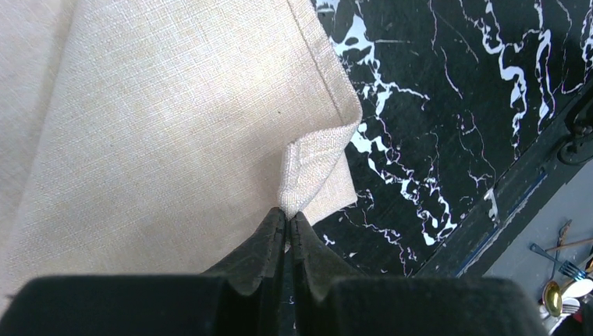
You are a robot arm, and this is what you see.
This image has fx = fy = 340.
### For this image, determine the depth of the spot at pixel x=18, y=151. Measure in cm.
14.8 cm

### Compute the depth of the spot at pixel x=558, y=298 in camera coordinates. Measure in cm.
57.6 cm

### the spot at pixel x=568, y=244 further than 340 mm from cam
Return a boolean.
true

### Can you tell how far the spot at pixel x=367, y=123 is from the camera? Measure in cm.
24.1 cm

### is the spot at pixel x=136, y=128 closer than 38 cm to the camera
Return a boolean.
true

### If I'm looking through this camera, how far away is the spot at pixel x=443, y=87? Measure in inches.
10.4 in

